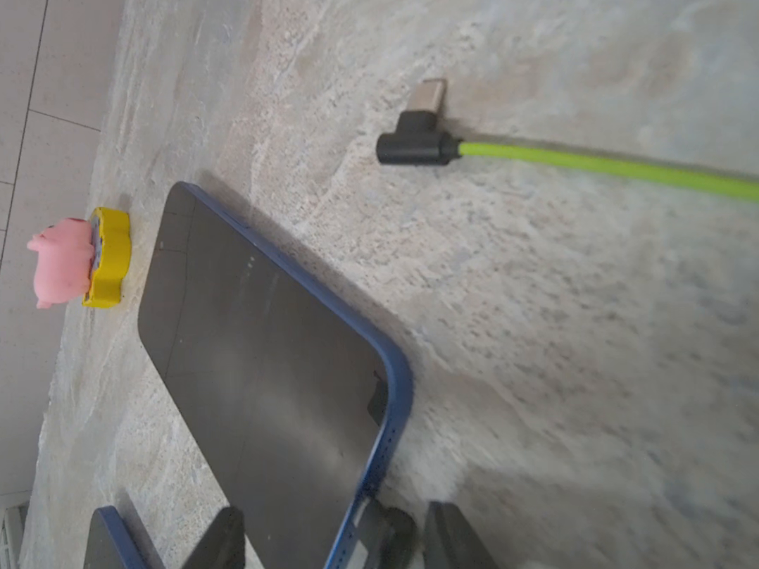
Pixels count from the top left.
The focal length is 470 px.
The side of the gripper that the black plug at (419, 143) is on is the right.
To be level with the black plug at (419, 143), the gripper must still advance 4.4 cm.
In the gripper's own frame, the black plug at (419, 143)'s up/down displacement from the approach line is 6.1 cm up.
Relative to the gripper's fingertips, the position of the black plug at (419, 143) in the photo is higher.
